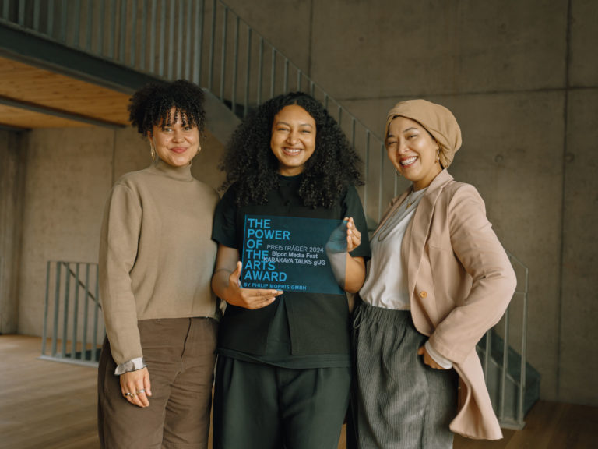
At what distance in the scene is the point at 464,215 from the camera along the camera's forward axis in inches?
65.9

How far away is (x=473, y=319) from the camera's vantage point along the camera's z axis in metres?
1.60

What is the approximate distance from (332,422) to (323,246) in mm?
556

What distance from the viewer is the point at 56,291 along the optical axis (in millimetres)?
6270

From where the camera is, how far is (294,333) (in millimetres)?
1713

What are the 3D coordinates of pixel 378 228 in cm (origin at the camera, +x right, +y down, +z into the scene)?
(28, 2, 202)

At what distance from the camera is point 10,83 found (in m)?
5.15

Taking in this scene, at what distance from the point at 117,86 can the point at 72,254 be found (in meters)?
3.47

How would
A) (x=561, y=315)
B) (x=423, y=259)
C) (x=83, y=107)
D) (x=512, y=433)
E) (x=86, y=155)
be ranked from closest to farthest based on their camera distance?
(x=423, y=259), (x=512, y=433), (x=561, y=315), (x=83, y=107), (x=86, y=155)

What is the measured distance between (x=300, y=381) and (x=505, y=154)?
435 centimetres

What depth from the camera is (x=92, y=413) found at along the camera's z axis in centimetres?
438

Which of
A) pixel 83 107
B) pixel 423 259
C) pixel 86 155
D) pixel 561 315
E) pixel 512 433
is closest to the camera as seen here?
pixel 423 259

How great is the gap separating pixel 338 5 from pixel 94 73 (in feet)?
9.19

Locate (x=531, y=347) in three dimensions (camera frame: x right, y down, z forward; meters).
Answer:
(2.21, 1.17, 5.32)

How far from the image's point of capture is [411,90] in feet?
19.0

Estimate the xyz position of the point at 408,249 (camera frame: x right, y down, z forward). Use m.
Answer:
(0.34, 0.08, 1.75)

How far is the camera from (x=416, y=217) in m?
1.78

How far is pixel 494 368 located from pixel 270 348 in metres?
3.48

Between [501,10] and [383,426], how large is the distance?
192 inches

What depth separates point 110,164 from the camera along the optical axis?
751 cm

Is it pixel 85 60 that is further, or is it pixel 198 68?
pixel 198 68

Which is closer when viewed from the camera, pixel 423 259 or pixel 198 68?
pixel 423 259

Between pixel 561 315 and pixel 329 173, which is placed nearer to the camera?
pixel 329 173
